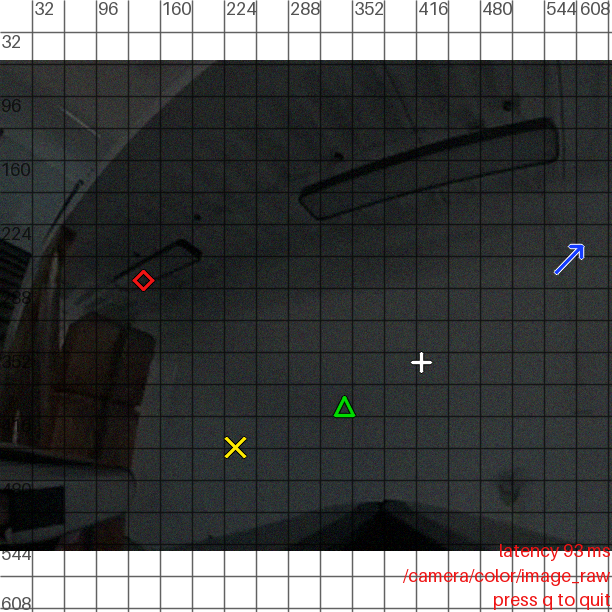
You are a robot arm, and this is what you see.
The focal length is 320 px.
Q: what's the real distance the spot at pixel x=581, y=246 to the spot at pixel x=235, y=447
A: 2.44 metres
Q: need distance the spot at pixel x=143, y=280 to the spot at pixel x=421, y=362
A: 2.45 metres
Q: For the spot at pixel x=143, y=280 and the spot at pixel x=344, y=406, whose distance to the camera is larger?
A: the spot at pixel x=143, y=280
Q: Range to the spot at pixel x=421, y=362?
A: 1.56 metres
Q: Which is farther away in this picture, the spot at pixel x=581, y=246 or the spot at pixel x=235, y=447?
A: the spot at pixel x=235, y=447
